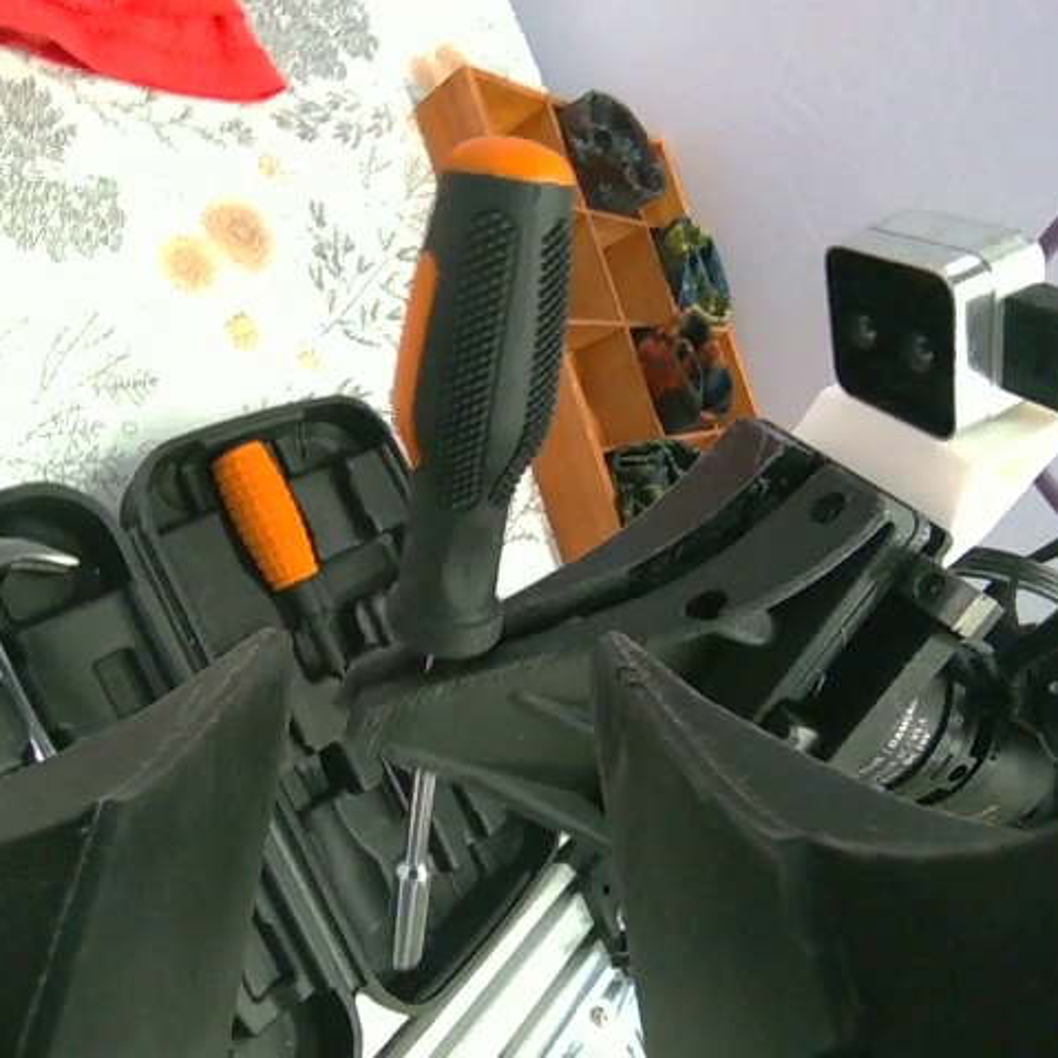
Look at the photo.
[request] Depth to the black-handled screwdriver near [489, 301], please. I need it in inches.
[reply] I'd estimate 5.6 in.
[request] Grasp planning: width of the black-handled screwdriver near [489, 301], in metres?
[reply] About 0.028 m, judging by the image.
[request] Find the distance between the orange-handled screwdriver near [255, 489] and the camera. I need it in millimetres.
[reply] It's 360 mm away.
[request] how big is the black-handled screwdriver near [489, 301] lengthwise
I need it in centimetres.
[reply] 9.9 cm or so.
